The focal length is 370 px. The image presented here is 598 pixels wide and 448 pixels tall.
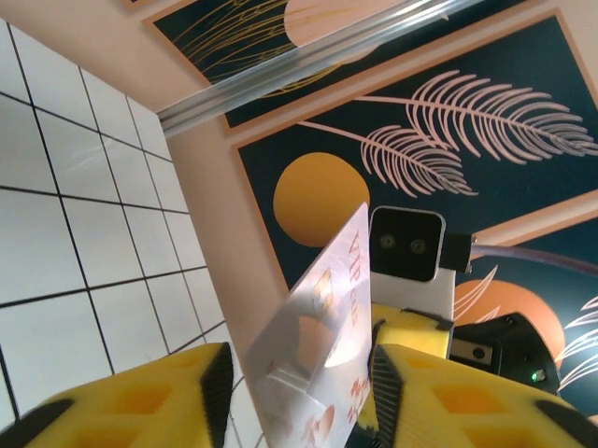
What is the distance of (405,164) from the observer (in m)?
0.672

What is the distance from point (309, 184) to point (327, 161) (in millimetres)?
54

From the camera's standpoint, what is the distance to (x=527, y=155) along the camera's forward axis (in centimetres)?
63.3

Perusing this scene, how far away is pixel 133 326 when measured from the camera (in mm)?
408

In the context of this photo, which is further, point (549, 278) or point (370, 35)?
point (370, 35)

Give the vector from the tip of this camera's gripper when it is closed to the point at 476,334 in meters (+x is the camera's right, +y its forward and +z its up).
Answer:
(0.124, 0.163, -0.042)

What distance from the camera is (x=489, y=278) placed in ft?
2.027

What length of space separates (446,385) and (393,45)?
0.730 m

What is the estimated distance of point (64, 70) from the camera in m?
0.455

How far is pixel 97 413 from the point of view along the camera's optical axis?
0.197 ft

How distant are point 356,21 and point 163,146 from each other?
1.360 ft

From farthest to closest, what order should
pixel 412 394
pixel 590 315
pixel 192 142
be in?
pixel 192 142
pixel 590 315
pixel 412 394

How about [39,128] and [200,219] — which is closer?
[39,128]

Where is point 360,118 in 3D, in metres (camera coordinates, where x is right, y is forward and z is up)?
(0.118, 0.691, 0.203)

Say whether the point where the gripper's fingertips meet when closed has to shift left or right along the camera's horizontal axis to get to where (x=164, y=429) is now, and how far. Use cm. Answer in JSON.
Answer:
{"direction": "left", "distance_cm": 2.1}

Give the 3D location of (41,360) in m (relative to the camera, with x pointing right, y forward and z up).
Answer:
(-0.202, 0.289, -0.107)

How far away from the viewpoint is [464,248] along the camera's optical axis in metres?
0.207

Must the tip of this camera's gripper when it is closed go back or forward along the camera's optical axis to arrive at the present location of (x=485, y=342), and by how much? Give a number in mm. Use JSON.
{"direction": "forward", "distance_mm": 156}

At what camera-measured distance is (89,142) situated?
45.2 centimetres

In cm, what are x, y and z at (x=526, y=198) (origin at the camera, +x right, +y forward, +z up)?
(39.5, 63.1, 4.8)

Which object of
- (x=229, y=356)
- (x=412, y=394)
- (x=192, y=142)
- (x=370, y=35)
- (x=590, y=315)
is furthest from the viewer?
(x=192, y=142)

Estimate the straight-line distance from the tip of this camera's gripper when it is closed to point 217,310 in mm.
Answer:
567

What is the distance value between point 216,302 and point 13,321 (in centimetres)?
37.2

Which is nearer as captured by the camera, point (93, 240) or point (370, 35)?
point (93, 240)

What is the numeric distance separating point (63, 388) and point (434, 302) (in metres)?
0.298

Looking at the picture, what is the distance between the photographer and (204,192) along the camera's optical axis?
28.55 inches

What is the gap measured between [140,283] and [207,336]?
0.531 ft
